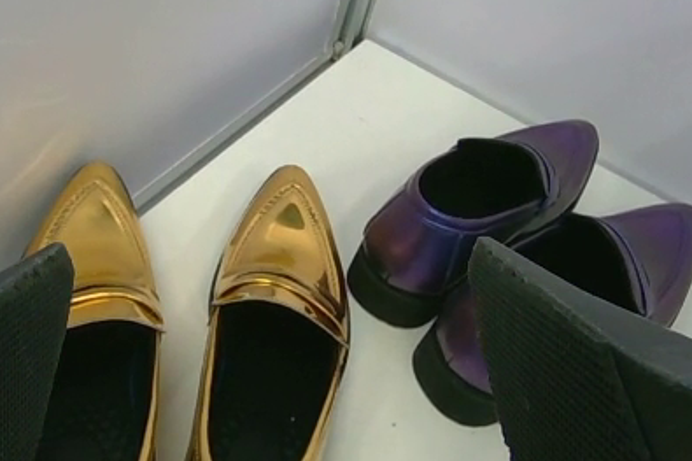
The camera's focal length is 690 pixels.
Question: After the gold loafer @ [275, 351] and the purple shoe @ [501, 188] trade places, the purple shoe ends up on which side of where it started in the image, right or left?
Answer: left

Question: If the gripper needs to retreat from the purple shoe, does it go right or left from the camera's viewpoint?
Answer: left

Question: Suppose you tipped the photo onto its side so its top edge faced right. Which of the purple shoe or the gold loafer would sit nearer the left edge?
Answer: the gold loafer

